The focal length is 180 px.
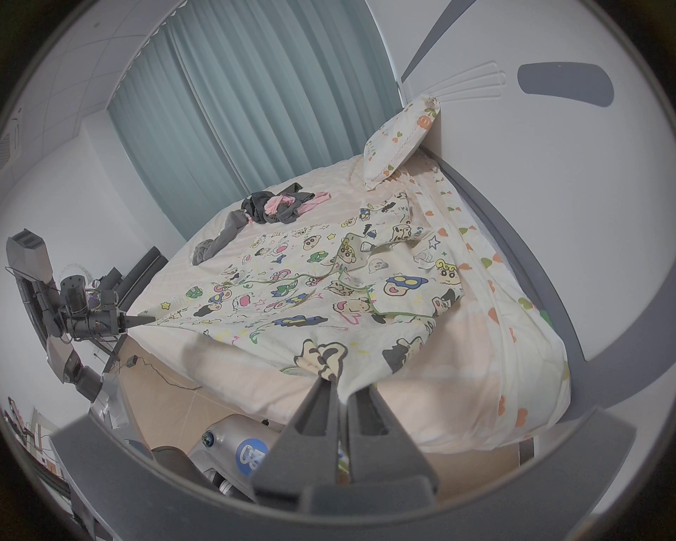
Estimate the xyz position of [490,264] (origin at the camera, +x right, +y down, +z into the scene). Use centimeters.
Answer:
(25.1, -1.0, 24.6)

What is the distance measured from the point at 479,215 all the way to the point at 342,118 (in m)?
1.490

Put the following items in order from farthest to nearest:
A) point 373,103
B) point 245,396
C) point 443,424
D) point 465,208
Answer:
point 373,103 → point 465,208 → point 245,396 → point 443,424

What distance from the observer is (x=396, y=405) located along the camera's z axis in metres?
0.177

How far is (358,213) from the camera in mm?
525

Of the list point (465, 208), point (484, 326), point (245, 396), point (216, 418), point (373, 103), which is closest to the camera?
point (484, 326)

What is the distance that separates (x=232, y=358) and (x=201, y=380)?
0.384 feet

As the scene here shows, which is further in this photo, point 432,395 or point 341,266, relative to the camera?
point 341,266

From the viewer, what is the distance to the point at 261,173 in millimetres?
1635

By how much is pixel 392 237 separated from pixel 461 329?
0.199 meters

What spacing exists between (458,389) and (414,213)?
36.1 centimetres

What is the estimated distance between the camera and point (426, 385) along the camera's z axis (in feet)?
0.584

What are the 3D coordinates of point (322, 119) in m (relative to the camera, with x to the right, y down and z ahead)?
(-0.125, -1.269, 1.256)

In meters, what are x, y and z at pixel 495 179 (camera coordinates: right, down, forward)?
(0.306, -0.176, 0.261)

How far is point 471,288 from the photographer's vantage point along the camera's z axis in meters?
0.219

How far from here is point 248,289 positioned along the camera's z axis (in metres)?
0.405

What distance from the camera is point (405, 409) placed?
0.561 feet

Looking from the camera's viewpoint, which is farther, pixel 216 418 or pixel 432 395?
pixel 216 418

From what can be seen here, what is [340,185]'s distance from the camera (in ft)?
2.417

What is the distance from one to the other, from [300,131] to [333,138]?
0.984 feet

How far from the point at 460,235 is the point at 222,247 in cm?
89.2

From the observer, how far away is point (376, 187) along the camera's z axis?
2.051 ft

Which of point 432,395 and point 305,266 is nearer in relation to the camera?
point 432,395
